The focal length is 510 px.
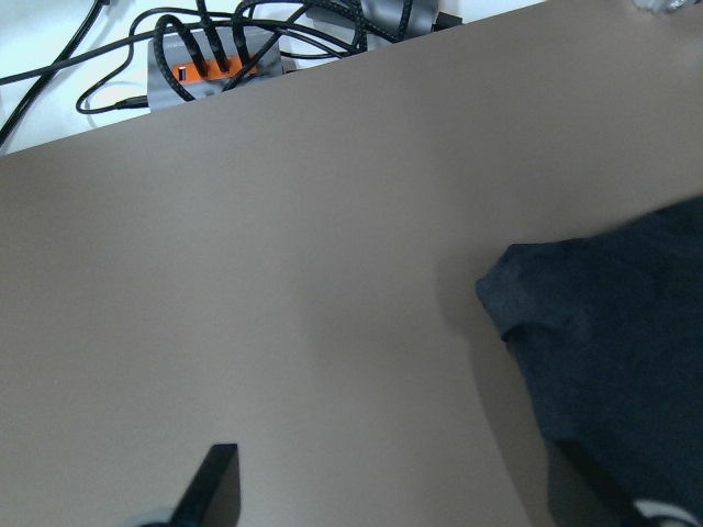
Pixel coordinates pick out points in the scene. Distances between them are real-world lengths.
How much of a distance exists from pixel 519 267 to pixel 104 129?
0.262m

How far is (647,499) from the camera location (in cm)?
24.5

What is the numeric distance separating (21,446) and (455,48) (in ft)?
1.100

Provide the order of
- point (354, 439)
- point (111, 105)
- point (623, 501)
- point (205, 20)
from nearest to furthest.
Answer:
1. point (623, 501)
2. point (354, 439)
3. point (205, 20)
4. point (111, 105)

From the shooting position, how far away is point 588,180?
29.8 cm

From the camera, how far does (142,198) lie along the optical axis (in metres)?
0.306

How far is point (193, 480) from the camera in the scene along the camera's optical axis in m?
0.115

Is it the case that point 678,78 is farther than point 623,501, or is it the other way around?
point 678,78

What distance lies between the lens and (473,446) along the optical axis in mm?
258

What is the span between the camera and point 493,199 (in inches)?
11.70

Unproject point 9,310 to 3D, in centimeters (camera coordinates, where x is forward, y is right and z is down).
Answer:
(28.9, -19.5, 2.5)

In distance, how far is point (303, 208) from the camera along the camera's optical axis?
0.301 meters

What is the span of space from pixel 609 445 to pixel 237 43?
0.330 m

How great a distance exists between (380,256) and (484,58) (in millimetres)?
143

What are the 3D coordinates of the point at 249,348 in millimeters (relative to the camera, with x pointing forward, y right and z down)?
(277, -55, 45)

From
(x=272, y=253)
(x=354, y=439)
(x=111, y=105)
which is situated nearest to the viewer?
(x=354, y=439)

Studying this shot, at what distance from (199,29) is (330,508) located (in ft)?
1.035

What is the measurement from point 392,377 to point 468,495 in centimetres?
6.7

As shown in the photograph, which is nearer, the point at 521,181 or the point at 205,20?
the point at 521,181

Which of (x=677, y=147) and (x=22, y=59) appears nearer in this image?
(x=677, y=147)

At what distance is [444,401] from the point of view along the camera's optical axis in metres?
0.265

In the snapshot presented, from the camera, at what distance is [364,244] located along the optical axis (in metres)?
0.293

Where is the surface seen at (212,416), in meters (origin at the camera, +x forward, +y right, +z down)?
(0.267, -0.073, 0.078)
